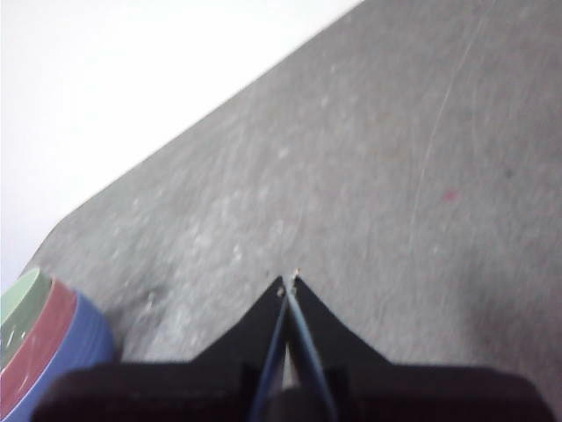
How far apart sideways are the gripper tips and the red bowl @ (26, 365), and in what direction? Tell me briefly.
19.9 centimeters left, approximately.
How much more forward travel do the fingers need to be level with the red bowl @ (26, 365)? Tell me briefly.
Roughly 12.3 centimeters ahead of the tips.
How far ahead of your fingertips is the green bowl @ (22, 302), counting only the way the gripper faces? Tell me briefly.
Approximately 15.2 centimeters.
In the end effector's frame, where vertically is the blue bowl @ (86, 345) compared with the gripper's line of pointing? Answer in a sentence.
Go 16.0 centimeters down.
